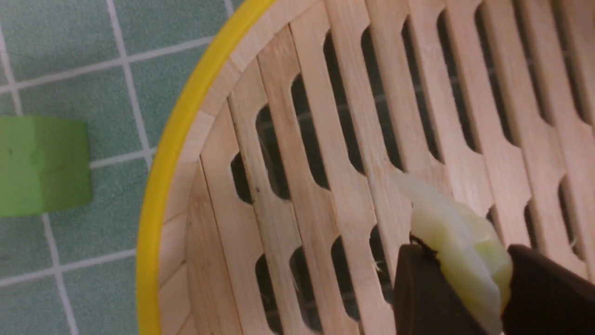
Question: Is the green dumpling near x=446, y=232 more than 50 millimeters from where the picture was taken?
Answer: yes

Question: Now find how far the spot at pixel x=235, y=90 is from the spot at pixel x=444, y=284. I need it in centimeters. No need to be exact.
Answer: 10 centimeters

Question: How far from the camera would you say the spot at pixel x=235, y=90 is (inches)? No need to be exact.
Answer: 6 inches

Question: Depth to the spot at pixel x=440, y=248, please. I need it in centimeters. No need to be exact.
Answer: 10 centimeters

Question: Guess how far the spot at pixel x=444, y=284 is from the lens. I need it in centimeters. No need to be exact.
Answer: 10 centimeters

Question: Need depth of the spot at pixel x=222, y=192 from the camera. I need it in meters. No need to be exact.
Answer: 0.15 meters

